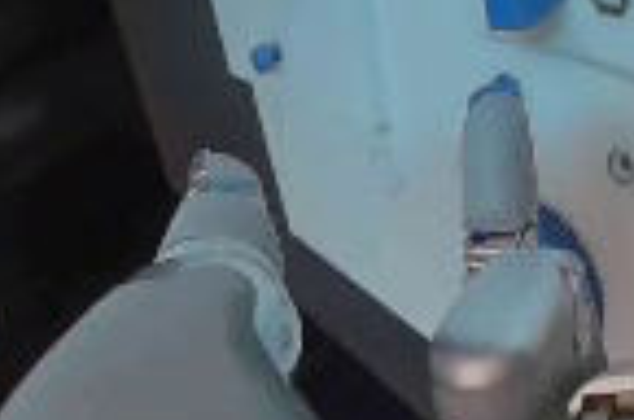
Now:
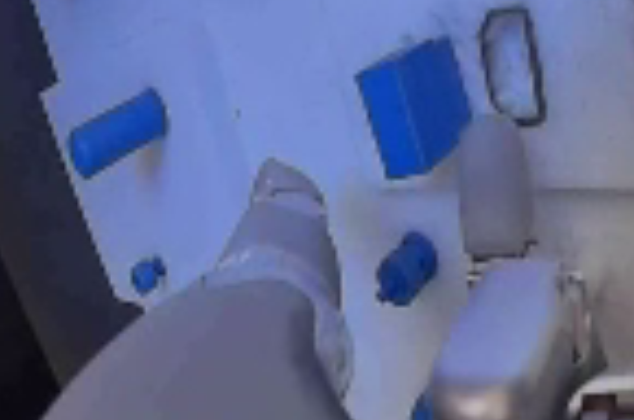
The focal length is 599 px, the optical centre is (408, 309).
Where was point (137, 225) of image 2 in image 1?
[263, 12]
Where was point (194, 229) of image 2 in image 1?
[317, 26]
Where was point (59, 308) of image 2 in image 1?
[170, 74]
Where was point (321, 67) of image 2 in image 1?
out of view
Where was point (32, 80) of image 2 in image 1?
out of view
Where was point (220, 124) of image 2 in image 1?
out of view
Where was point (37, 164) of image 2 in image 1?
out of view
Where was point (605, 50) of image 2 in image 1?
out of view
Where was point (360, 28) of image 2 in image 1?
out of view
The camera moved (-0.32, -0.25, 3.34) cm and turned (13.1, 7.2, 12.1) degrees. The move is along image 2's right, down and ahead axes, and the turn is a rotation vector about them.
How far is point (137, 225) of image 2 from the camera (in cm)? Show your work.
Same point in image 1: (263, 12)
Lens distortion: too large to triangulate
Depth by eye ≈ 26.6 cm
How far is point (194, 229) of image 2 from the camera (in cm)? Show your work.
Same point in image 1: (317, 26)
Lens distortion: too large to triangulate
Depth by eye ≈ 23.9 cm
